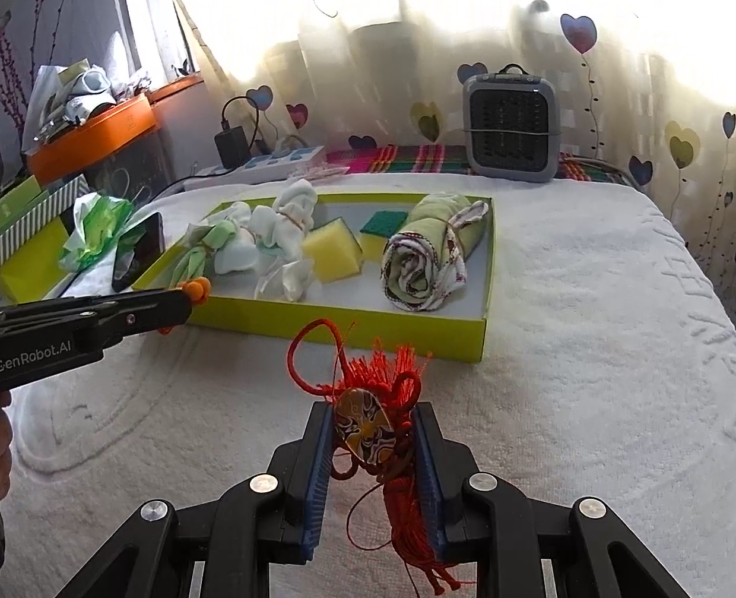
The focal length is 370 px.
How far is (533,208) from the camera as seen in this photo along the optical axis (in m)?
0.316

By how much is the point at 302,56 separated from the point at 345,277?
468mm

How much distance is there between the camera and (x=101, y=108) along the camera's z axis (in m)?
0.451

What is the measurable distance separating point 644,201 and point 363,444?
41.3 cm

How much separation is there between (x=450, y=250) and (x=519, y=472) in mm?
136

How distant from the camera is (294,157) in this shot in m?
0.532

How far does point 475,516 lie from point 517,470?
0.099m

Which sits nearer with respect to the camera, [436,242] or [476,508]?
[476,508]

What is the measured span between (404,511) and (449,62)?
1.806 feet

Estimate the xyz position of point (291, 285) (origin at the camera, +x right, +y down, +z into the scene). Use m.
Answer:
(-0.051, -0.009, 0.240)

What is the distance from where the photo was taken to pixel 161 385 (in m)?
0.225

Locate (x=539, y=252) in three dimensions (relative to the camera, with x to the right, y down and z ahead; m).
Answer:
(0.138, -0.039, 0.271)

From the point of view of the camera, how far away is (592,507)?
0.192 ft

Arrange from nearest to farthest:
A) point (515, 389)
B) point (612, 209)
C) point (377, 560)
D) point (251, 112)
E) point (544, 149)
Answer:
point (377, 560) → point (515, 389) → point (612, 209) → point (544, 149) → point (251, 112)

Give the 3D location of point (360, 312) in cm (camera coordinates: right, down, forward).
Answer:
(-0.4, 0.7, 19.8)

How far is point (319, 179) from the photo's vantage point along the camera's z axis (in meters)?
0.462

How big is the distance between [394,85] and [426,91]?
2.02 inches

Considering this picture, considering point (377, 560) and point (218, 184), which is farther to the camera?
point (218, 184)

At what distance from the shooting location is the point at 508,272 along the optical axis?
0.260m

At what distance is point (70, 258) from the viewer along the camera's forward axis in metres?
0.403

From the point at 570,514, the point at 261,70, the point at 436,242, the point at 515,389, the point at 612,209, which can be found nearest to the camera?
the point at 570,514

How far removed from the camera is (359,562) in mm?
126

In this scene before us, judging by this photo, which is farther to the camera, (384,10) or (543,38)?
(384,10)
